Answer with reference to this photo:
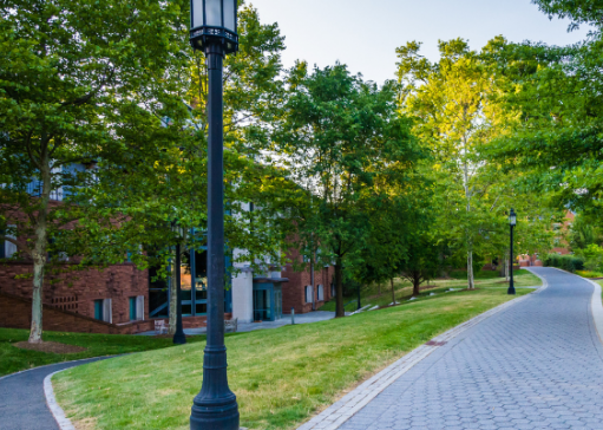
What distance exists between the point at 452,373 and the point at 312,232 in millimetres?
14242

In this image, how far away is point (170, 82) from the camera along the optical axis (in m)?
19.1

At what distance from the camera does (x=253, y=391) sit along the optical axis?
701 centimetres

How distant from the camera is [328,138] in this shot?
2129 centimetres

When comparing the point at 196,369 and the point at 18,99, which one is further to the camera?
the point at 18,99

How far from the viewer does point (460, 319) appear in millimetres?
14176

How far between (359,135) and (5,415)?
56.2ft

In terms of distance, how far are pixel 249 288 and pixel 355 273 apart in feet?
38.2

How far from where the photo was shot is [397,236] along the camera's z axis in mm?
22819

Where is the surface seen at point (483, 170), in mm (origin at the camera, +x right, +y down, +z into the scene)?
(8729, -2096, 21821)

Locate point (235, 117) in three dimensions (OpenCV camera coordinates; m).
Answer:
(-2.67, -4.26, 22.73)

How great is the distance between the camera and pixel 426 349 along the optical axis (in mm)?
9827

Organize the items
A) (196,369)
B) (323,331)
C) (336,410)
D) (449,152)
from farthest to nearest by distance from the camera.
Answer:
(449,152), (323,331), (196,369), (336,410)

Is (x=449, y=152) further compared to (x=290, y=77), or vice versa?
(x=449, y=152)

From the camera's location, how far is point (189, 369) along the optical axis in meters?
9.45

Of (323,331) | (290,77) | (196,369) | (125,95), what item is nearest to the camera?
(196,369)

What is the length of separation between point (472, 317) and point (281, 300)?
26906 mm

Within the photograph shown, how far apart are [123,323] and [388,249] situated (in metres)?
15.4

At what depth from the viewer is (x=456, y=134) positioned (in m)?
26.9

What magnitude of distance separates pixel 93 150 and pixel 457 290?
23.7 m

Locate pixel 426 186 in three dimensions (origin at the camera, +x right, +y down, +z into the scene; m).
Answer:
(6.71, -1.49, 24.59)

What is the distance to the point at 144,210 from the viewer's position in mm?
14640

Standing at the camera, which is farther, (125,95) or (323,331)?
(125,95)
